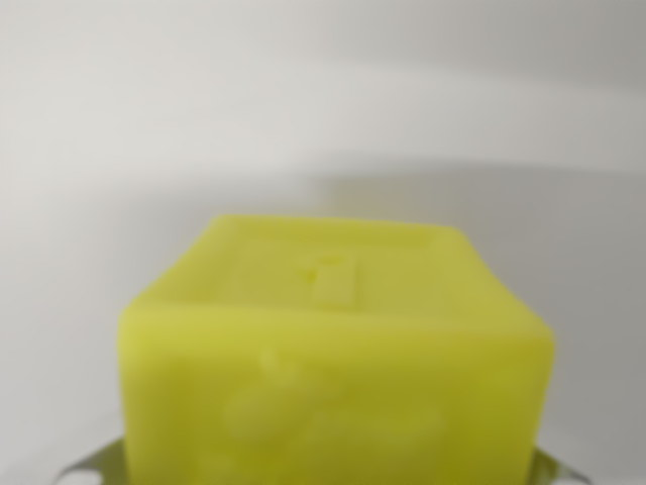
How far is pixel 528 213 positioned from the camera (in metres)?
0.145

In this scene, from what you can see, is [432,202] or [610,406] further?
[610,406]

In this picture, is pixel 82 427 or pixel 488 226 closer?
pixel 488 226

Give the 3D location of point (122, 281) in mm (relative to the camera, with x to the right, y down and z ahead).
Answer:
(-61, 11, 152)

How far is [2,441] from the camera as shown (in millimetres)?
169

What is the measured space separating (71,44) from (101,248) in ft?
0.180

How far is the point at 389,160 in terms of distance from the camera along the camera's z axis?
140mm

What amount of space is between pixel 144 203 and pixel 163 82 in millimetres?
34

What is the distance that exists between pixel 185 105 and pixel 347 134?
44 millimetres

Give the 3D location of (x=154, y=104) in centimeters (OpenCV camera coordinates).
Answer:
(-4.7, -3.7, 13.6)

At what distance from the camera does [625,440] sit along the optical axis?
6.62 inches

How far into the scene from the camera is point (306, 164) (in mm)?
141

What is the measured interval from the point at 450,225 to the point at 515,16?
0.182 ft

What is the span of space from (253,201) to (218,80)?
0.033 metres

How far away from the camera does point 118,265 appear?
0.493 feet

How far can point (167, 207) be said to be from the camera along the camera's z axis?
145mm

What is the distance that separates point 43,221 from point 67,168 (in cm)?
1.8

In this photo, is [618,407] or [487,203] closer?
[487,203]

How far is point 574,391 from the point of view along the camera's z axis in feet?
0.533

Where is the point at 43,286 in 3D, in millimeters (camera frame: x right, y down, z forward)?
(-85, 13, 153)

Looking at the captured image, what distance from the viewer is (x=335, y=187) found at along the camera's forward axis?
0.143 meters
